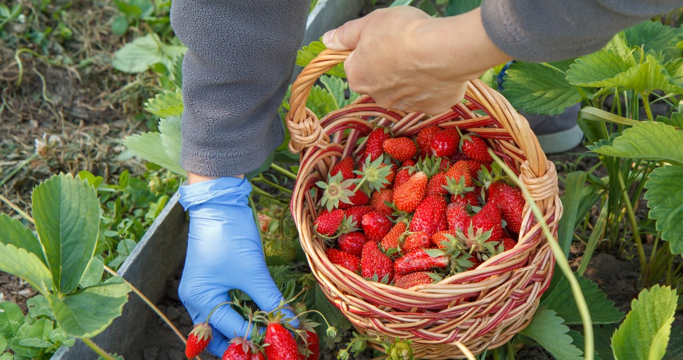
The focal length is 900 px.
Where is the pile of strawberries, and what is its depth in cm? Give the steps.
Pixel: (418, 208)
Opposite edges: (316, 220), (521, 195)
Size in pixels = sqrt((521 - 316)^2 + (220 - 195)^2) = 207 px
Actual size: about 19.4 cm
Distance from the camera = focal length * actual size / size in pixels = 900 * 19.4 / 207 = 84.3 cm
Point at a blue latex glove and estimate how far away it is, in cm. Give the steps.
Pixel: (223, 258)
Opposite edges: (216, 179), (222, 354)
Size in pixels = sqrt((222 - 216)^2 + (354 - 179)^2) = 175 px
Actual size: about 16.5 cm
Distance from the camera = focal length * actual size / size in pixels = 900 * 16.5 / 175 = 84.9 cm
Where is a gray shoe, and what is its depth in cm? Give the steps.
Pixel: (556, 130)
Opposite edges: (531, 128), (582, 132)
Size in pixels = sqrt((582 - 531)^2 + (132 - 128)^2) = 51 px
Actual size: about 6.2 cm
Distance from the camera = focal length * actual size / size in pixels = 900 * 6.2 / 51 = 109.4 cm
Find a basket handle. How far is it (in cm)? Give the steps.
Pixel: (299, 98)
Opposite edges: (294, 153), (326, 49)
Size in pixels = sqrt((326 - 294)^2 + (153 - 49)^2) = 109 px
Actual size: about 9.8 cm
Distance from the camera = focal length * actual size / size in pixels = 900 * 9.8 / 109 = 80.9 cm
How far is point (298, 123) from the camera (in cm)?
82.6
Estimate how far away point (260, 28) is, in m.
0.80
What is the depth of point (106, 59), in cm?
123.2
